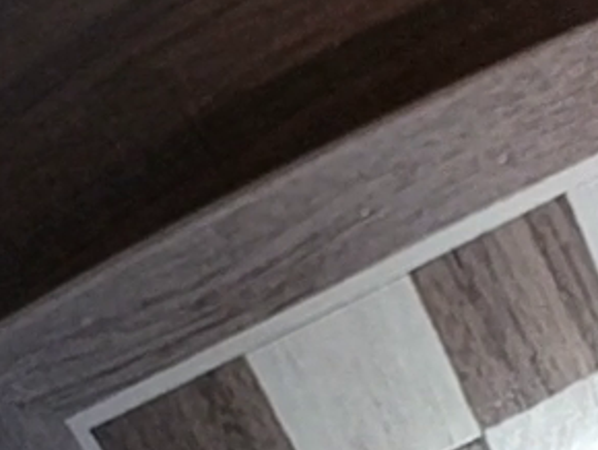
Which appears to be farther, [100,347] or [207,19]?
[207,19]

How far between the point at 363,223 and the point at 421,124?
0.72 inches

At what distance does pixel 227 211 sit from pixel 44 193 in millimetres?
47

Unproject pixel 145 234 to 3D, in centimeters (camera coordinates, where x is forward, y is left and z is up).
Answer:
(13.4, 3.0, -0.2)

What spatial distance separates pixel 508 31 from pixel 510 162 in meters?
0.039

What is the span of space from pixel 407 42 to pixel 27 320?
8.8 centimetres

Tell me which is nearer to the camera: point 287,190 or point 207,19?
point 287,190

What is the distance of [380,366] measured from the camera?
0.110m

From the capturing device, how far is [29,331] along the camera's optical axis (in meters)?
0.110

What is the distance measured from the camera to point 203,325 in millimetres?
110

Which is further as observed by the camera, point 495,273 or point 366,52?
point 366,52

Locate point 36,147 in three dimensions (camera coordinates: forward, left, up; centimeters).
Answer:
(13.4, 5.3, 1.7)

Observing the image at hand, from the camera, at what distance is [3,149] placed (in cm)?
13.4

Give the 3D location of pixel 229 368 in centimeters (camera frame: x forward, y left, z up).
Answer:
(11.0, 1.1, -2.3)

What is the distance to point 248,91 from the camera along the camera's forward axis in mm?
134

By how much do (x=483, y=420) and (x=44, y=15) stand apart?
115 mm

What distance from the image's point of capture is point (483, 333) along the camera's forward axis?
0.110 m

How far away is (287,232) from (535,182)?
41 mm

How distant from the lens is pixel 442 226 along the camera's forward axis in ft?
0.359

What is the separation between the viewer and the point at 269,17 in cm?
13.3

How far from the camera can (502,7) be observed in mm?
134
